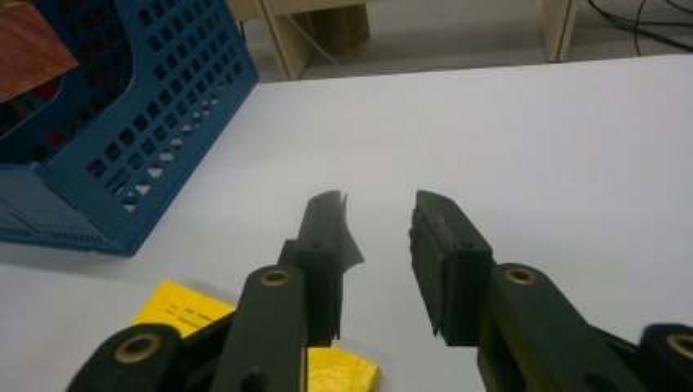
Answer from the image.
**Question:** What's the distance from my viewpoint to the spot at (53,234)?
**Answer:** About 28.4 cm.

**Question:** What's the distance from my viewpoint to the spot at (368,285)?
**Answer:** About 21.6 cm.

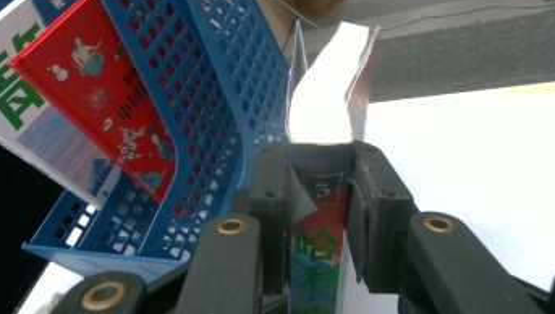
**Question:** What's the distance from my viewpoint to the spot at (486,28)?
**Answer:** About 138.3 cm.

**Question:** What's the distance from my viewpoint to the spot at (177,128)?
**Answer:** About 36.6 cm.

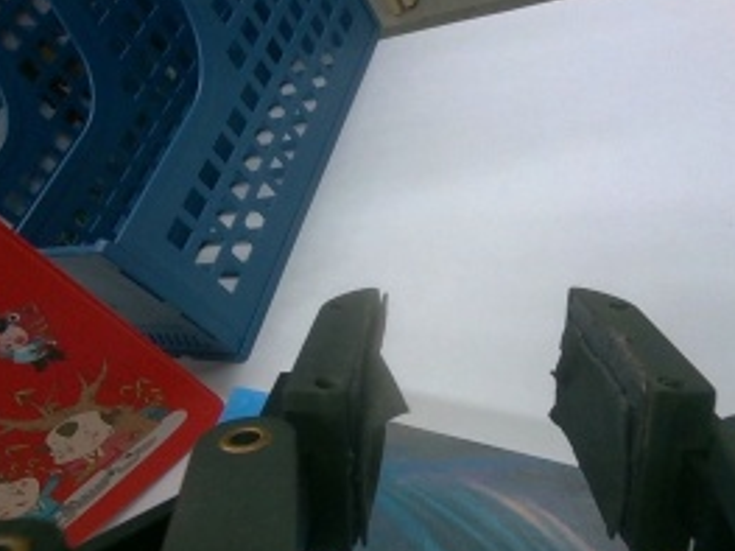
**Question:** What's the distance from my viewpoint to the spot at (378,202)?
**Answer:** About 33.1 cm.

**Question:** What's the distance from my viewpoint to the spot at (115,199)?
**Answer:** About 35.1 cm.

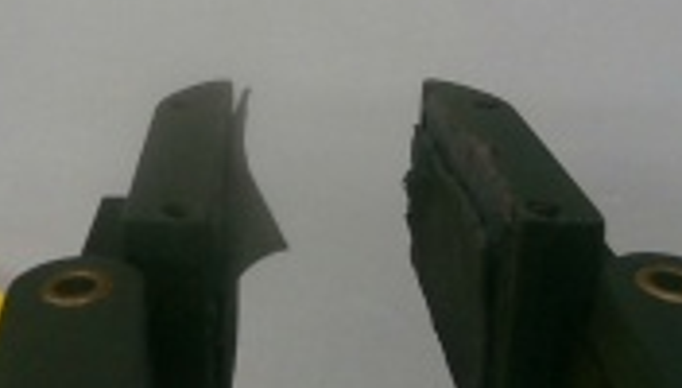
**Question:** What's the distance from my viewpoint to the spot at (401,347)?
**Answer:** About 17.7 cm.

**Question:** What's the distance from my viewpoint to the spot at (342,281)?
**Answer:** About 18.7 cm.

